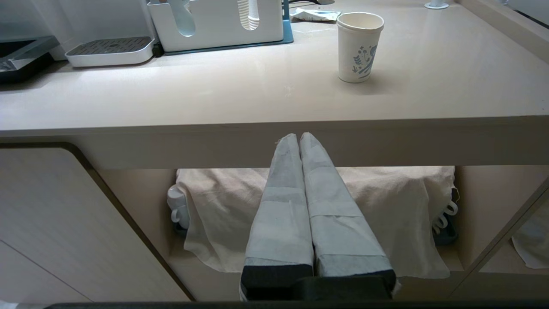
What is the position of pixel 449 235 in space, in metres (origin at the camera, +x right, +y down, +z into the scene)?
(0.460, 0.206, 0.730)

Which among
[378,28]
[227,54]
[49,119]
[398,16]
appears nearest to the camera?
[378,28]

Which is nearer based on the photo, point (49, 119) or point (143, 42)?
point (49, 119)

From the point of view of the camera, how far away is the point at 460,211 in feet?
2.321

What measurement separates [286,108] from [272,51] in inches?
8.78

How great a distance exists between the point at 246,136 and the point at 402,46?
375 millimetres

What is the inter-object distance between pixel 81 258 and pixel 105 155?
1.556ft

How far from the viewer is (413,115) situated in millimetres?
387

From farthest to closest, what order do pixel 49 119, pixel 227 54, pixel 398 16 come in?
pixel 398 16 → pixel 227 54 → pixel 49 119

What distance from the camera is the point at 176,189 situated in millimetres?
746

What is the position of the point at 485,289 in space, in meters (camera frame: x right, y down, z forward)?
(0.583, 0.365, 0.762)

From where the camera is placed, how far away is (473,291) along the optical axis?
781 mm

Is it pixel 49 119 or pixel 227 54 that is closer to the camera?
pixel 49 119

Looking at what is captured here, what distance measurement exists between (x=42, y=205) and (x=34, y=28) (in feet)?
1.252

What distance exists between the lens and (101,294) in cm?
97.6

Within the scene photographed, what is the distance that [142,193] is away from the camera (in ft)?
2.161

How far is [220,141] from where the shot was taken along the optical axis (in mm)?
435

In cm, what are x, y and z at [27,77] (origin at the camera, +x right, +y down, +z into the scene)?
(-53.2, -17.1, 59.0)

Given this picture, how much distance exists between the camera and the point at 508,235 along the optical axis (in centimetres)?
57.6

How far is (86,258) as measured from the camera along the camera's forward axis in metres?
0.766

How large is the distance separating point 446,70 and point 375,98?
0.510 feet

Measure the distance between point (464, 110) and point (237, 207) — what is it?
0.551m

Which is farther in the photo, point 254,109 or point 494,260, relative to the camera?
point 494,260
